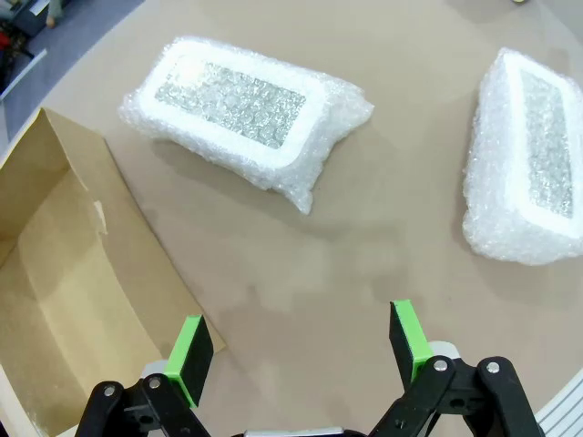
[INFO] farther one between the spot at <500, 85> and the open cardboard box near <64, 274>: open cardboard box near <64, 274>
[INFO] distance the spot at <100, 154> to the open cardboard box near <64, 274> (metres): 0.13
[INFO] measured distance the spot at <342, 334> to the spot at <340, 33> (metres): 0.26
[INFO] depth reading for the spot at <340, 33> (metres): 0.26
[INFO] the spot at <440, 272> camera depth (metres): 0.23
[INFO] straight-line distance the spot at <440, 272> to the spot at <500, 85> (metres): 0.15
[INFO] camera range to the spot at <155, 218> (metres): 0.27
